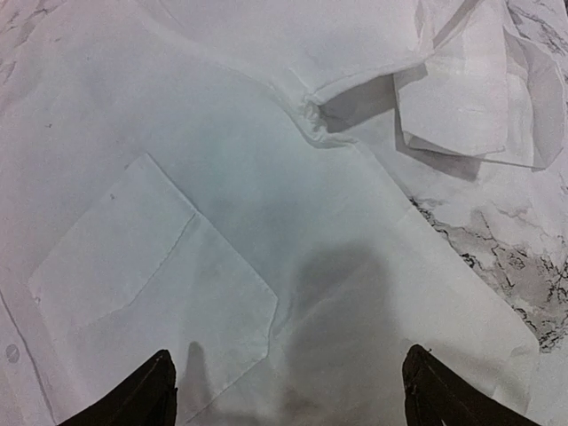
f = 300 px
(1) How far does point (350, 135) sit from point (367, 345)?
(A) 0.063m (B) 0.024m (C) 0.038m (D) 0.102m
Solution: D
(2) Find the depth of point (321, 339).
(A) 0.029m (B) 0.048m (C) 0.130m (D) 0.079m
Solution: C
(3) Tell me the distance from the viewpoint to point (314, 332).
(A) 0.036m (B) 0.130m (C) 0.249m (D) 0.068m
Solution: B
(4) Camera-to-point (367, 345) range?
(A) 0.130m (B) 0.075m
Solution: A
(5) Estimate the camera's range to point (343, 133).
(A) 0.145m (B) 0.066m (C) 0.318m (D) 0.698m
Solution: A
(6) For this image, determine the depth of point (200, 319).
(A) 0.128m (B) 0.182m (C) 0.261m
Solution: A
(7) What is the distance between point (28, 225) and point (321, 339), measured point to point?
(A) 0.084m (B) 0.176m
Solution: B
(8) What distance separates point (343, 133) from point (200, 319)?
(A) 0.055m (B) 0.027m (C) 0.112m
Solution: C
